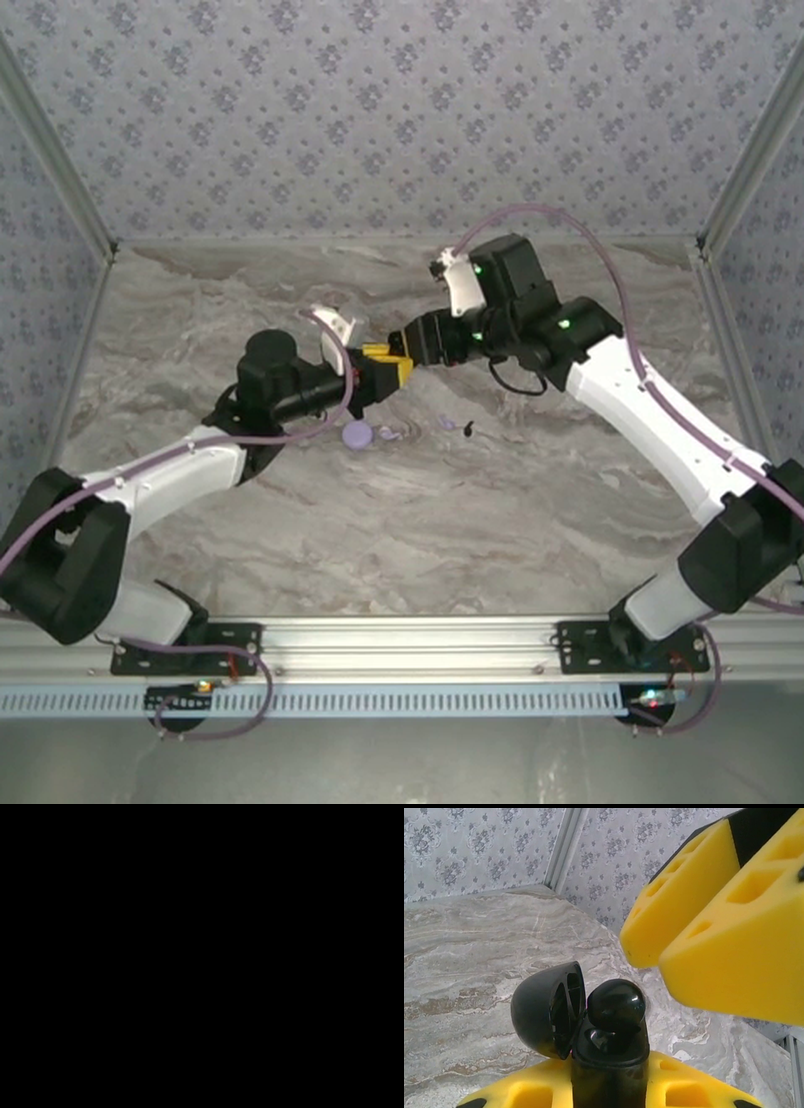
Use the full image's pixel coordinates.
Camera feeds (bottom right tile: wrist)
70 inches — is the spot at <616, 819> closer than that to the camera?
yes
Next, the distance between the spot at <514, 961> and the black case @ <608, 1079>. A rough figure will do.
around 17 inches
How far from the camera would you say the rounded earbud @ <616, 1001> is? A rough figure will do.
around 3 inches
